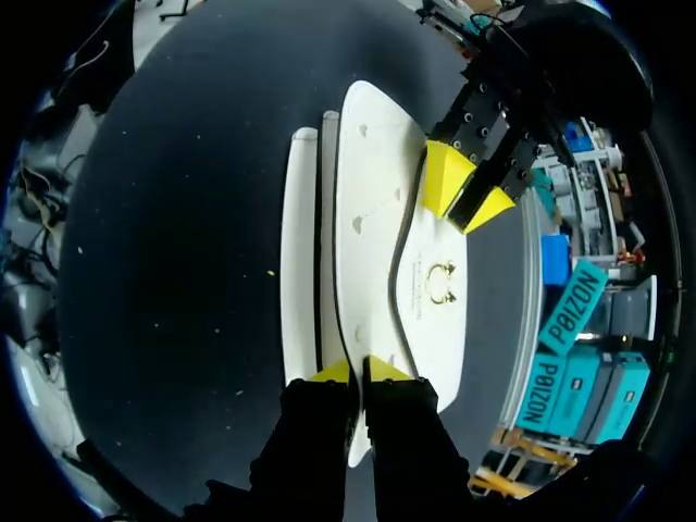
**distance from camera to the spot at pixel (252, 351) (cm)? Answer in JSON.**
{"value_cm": 11.6}

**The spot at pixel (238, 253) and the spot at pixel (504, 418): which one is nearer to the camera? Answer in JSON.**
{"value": "spot at pixel (238, 253)"}

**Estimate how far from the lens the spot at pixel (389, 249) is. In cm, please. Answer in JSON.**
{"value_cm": 12.1}

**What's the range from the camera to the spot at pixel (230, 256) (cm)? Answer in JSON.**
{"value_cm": 11.0}

